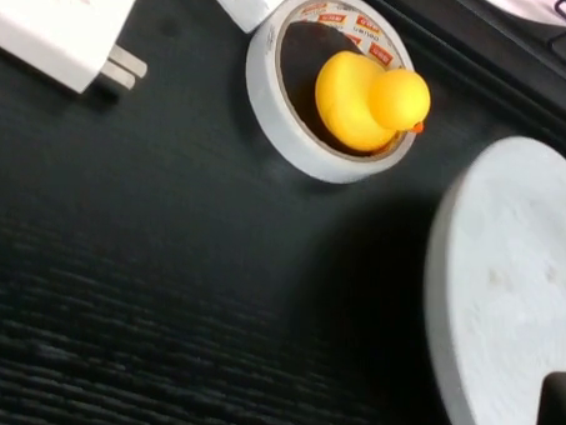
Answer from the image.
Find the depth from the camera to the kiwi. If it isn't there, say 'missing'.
missing
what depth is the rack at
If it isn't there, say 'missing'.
missing
